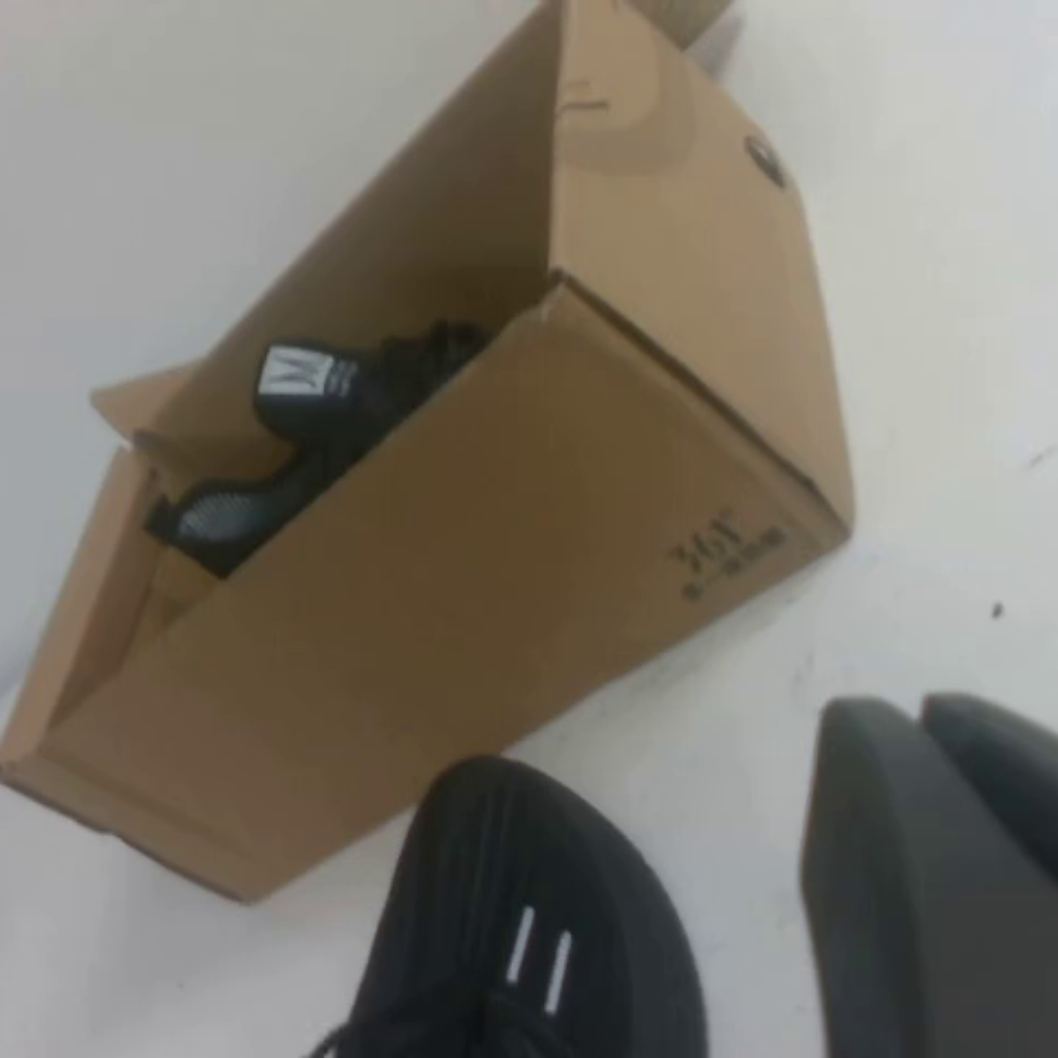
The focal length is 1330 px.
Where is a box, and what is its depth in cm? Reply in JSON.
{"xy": [479, 574], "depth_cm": 41.4}
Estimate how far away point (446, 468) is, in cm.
38.1
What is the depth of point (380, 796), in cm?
51.0
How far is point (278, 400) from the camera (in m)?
0.545
